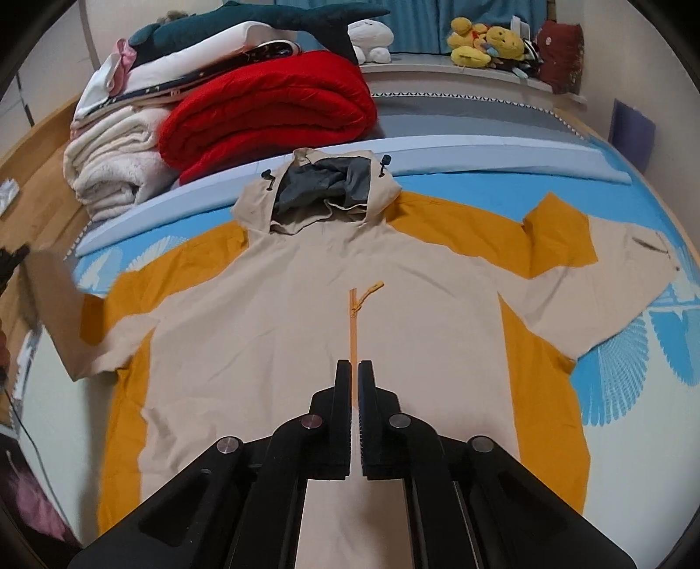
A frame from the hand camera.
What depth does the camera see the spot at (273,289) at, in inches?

I'd say 13.1 in.

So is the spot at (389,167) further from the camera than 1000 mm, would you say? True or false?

False

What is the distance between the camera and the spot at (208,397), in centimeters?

The depth is 26.2 cm.

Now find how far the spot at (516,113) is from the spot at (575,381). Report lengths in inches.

That's roughly 37.2 in.

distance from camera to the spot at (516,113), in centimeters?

It's about 66.6 cm away.

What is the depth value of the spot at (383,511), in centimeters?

It's about 17.9 cm away.

